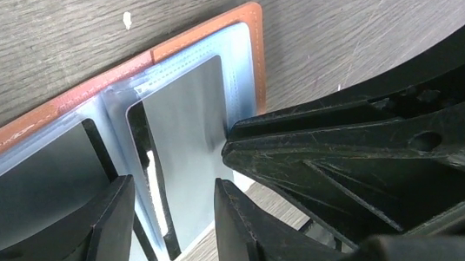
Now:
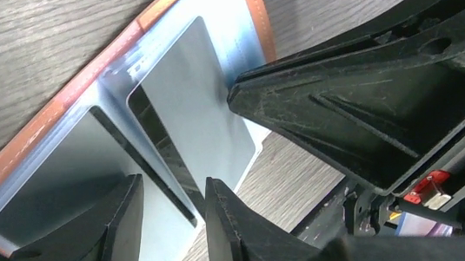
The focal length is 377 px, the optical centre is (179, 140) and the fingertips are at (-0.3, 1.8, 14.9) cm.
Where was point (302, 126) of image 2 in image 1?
[294, 184]
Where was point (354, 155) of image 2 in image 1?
[342, 211]
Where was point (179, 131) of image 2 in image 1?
[169, 157]
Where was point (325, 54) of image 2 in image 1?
[320, 115]
